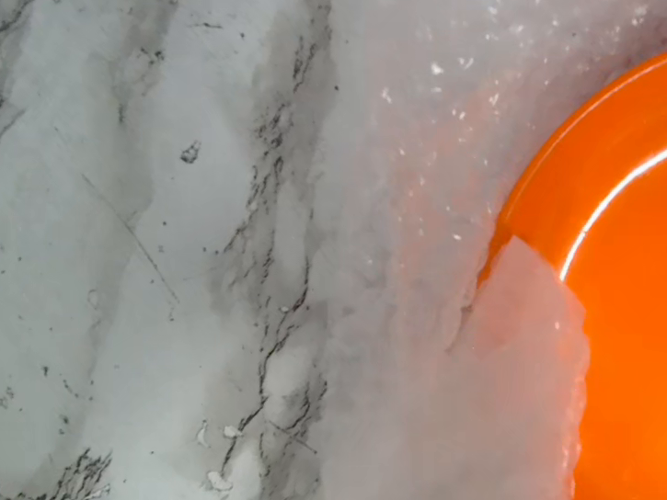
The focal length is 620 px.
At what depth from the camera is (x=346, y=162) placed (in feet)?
0.61

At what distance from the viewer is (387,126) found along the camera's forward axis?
0.18m

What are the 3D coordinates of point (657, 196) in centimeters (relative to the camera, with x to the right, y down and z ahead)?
(8.2, -1.3, 14.3)

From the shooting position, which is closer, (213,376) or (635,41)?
(635,41)

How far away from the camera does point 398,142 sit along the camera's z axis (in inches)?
7.03

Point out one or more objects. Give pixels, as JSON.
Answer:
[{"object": "wrap", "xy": [538, 316]}]

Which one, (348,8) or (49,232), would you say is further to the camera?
(49,232)

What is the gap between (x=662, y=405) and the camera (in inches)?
5.86

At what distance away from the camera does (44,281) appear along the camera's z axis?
23.7 cm

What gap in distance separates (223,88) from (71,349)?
0.10m

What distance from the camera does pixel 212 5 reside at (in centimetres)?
19.6

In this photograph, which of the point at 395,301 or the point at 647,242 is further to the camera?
the point at 395,301

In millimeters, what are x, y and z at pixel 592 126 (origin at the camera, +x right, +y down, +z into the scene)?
(62, -28, 138)

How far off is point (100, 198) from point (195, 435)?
8.1cm

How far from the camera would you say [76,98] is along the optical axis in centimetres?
22.1

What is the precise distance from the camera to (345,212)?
18.9cm

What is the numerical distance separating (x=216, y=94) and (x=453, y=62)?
0.246 ft

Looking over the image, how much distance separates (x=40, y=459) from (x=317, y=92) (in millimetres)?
165
